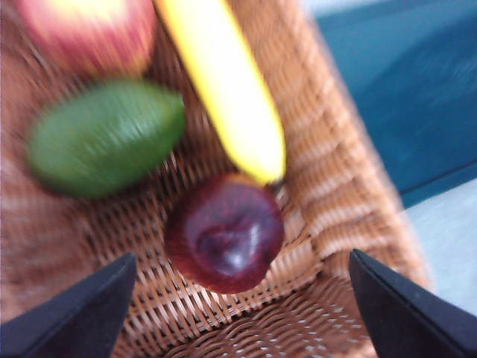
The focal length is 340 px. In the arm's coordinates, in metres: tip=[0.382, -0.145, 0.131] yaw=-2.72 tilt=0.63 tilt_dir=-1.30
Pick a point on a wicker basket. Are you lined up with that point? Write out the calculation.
Wicker basket: at (328, 187)
Going straight down, the gripper lands at: (238, 262)
Offset right in the picture ≈ 0.057 m
Offset up in the picture ≈ 0.044 m
Picture right, in the arm's axes = (cos(yaw), sin(yaw)) = (cos(-2.72), sin(-2.72)) = (-0.912, -0.409)
Picture up, in the arm's axes = (-sin(yaw), cos(yaw)) = (0.409, -0.912)
Move = offset right · picture right + offset up · picture up = 0.057 · (-0.912, -0.409) + 0.044 · (0.409, -0.912) = (-0.034, -0.063) m
Target = tip + move = (0.382, -0.145) + (-0.034, -0.063) = (0.348, -0.208) m
Distance to move = √((-0.034)² + (-0.063)²) = 0.072 m
Lined up (within 0.02 m)? 0.072 ≥ 0.02, so no
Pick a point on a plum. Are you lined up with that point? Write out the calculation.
Plum: at (225, 233)
Going straight down, the gripper lands at: (238, 262)
Offset right in the picture ≈ -0.006 m
Offset up in the picture ≈ 0.014 m
Picture right, in the arm's axes = (cos(yaw), sin(yaw)) = (cos(-2.72), sin(-2.72)) = (-0.912, -0.409)
Picture up, in the arm's axes = (-sin(yaw), cos(yaw)) = (0.409, -0.912)
Move = offset right · picture right + offset up · picture up = -0.006 · (-0.912, -0.409) + 0.014 · (0.409, -0.912) = (0.011, -0.010) m
Target = tip + move = (0.382, -0.145) + (0.011, -0.010) = (0.393, -0.155) m
Distance to move = √(0.011² + (-0.010)²) = 0.015 m
Lined up (within 0.02 m)? 0.015 < 0.02, so yes
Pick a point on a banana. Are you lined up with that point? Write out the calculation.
Banana: at (227, 83)
Going straight down, the gripper lands at: (238, 262)
Offset right in the picture ≈ -0.004 m
Offset up in the picture ≈ 0.101 m
Picture right, in the arm's axes = (cos(yaw), sin(yaw)) = (cos(-2.72), sin(-2.72)) = (-0.912, -0.409)
Picture up, in the arm's axes = (-sin(yaw), cos(yaw)) = (0.409, -0.912)
Move = offset right · picture right + offset up · picture up = -0.004 · (-0.912, -0.409) + 0.101 · (0.409, -0.912) = (0.045, -0.090) m
Target = tip + move = (0.382, -0.145) + (0.045, -0.090) = (0.427, -0.235) m
Distance to move = √(0.045² + (-0.090)²) = 0.101 m
Lined up (within 0.02 m)? 0.101 ≥ 0.02, so no
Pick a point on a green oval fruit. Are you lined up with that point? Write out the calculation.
Green oval fruit: at (105, 137)
Going straight down, the gripper lands at: (238, 262)
Offset right in the picture ≈ -0.065 m
Offset up in the picture ≈ 0.061 m
Picture right, in the arm's axes = (cos(yaw), sin(yaw)) = (cos(-2.72), sin(-2.72)) = (-0.912, -0.409)
Picture up, in the arm's axes = (-sin(yaw), cos(yaw)) = (0.409, -0.912)
Move = offset right · picture right + offset up · picture up = -0.065 · (-0.912, -0.409) + 0.061 · (0.409, -0.912) = (0.084, -0.029) m
Target = tip + move = (0.382, -0.145) + (0.084, -0.029) = (0.466, -0.174) m
Distance to move = √(0.084² + (-0.029)²) = 0.089 m
Lined up (within 0.02 m)? 0.089 ≥ 0.02, so no
